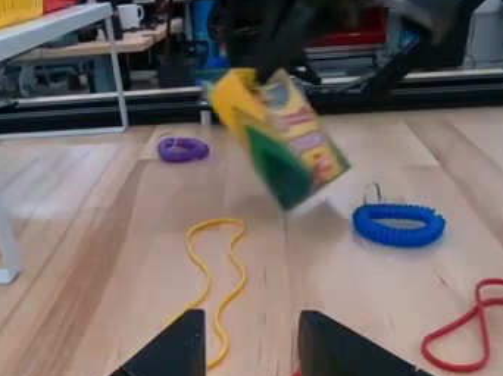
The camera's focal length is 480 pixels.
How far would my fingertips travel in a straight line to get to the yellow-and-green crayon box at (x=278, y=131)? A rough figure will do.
23 cm
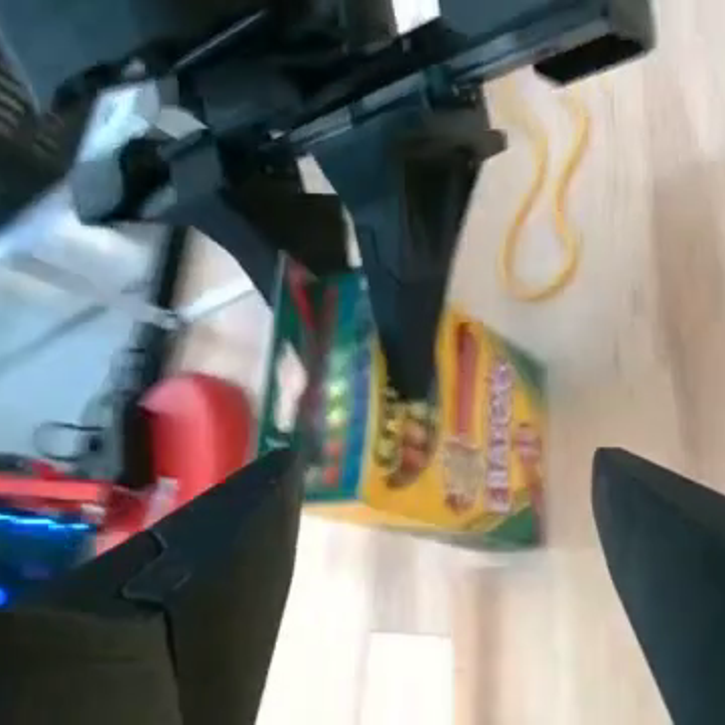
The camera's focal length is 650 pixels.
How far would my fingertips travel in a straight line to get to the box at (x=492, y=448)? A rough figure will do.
11 cm
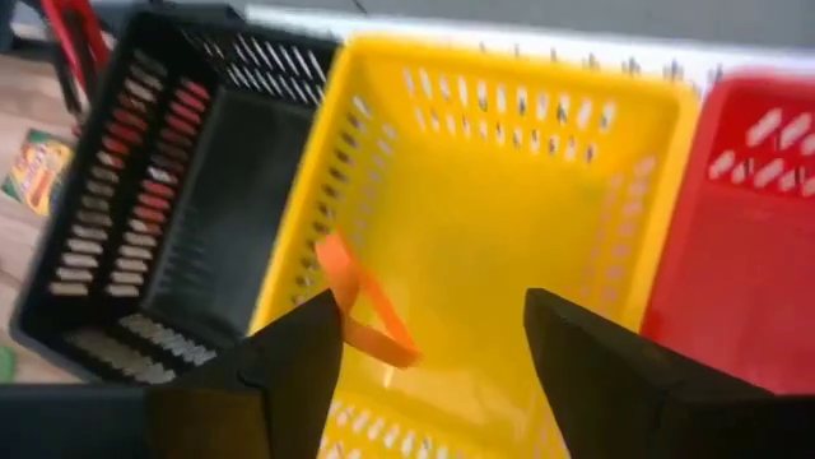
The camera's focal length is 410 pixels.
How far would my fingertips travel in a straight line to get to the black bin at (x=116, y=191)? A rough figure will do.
17 cm
